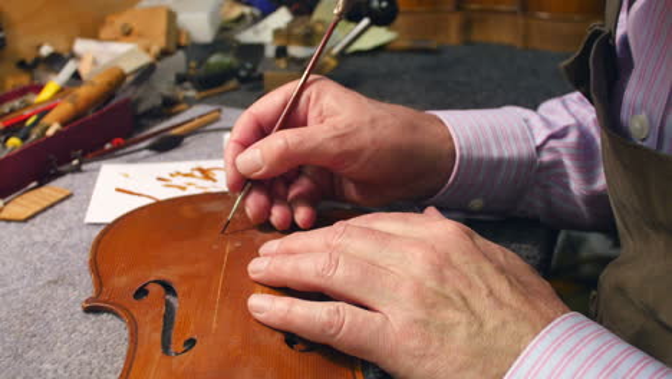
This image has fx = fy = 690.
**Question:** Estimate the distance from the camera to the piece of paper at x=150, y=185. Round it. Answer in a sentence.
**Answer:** From where the picture was taken, the piece of paper at x=150, y=185 is about 58cm away.

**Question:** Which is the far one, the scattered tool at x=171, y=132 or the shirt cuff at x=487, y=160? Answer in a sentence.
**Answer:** From the camera's viewpoint, the farther of the scattered tool at x=171, y=132 and the shirt cuff at x=487, y=160 is the scattered tool.

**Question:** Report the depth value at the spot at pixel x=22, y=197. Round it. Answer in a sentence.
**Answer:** The distance between the camera and the spot at pixel x=22, y=197 comes out to 57cm.

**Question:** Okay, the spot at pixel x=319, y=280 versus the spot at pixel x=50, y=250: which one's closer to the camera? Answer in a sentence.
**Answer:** Of the two, the spot at pixel x=319, y=280 and the spot at pixel x=50, y=250, the one nearest the camera is the spot at pixel x=319, y=280.

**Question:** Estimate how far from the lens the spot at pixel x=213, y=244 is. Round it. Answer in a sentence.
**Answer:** In camera coordinates, the spot at pixel x=213, y=244 has a depth of 47cm.

